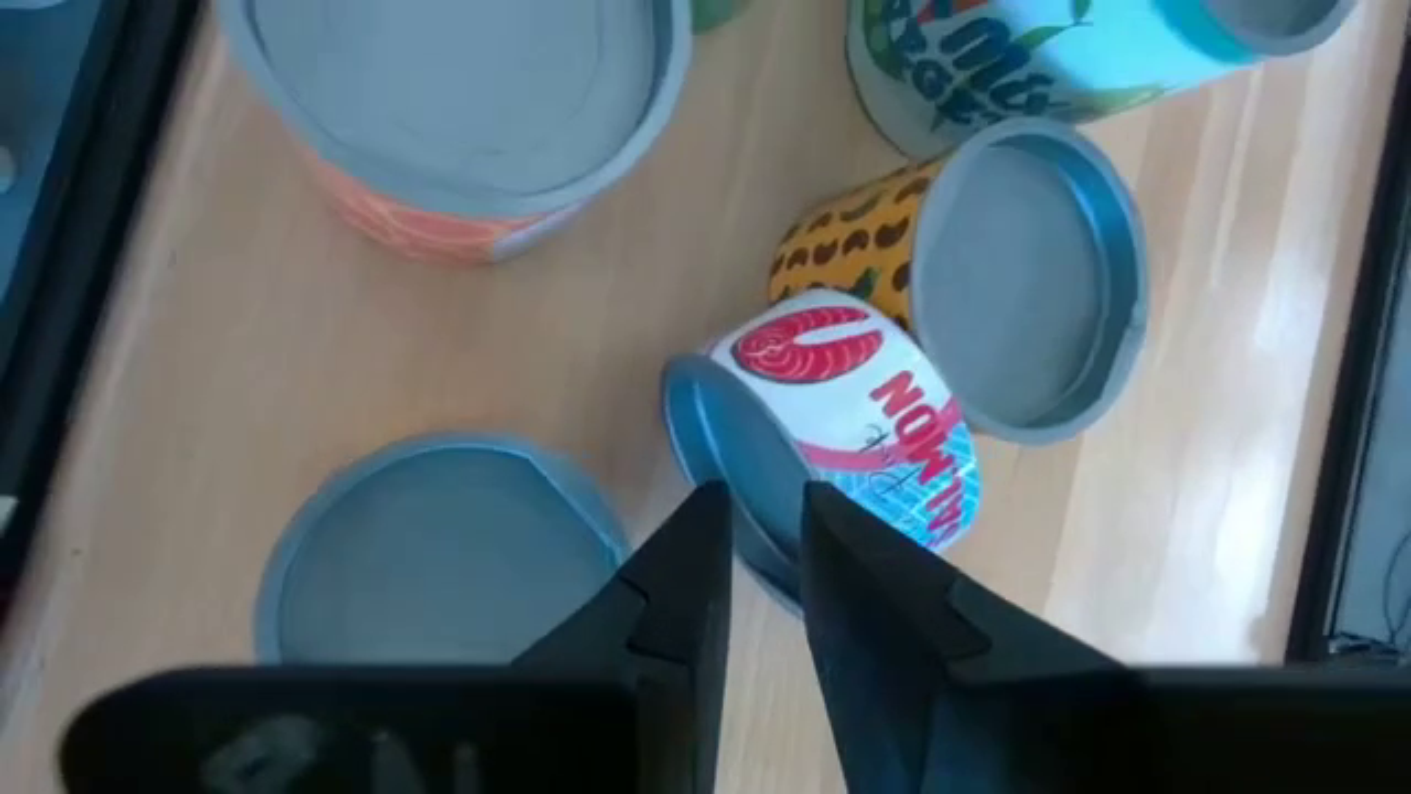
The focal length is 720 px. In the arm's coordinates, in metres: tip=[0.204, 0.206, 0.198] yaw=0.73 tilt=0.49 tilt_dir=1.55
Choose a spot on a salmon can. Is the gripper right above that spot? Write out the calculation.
Salmon can: at (810, 398)
Where the gripper would land: (651, 469)
Error right in the image ≈ 0.012 m
Error up in the image ≈ 0.018 m
Image right, in the arm's axes = (cos(yaw), sin(yaw)) = (cos(0.73), sin(0.73)) = (0.745, 0.667)
Image up, in the arm's axes = (-sin(yaw), cos(yaw)) = (-0.667, 0.745)
Move = error right × image right + error up × image up = 0.012 × (0.745, 0.667) + 0.018 × (-0.667, 0.745) = (-0.003, 0.021) m
Target = tip + move = (0.204, 0.206) + (-0.003, 0.021) = (0.201, 0.227) m
Distance to move = √((-0.003)² + 0.021²) = 0.021 m
Lined up (within 0.02 m)? 0.021 ≥ 0.02, so no
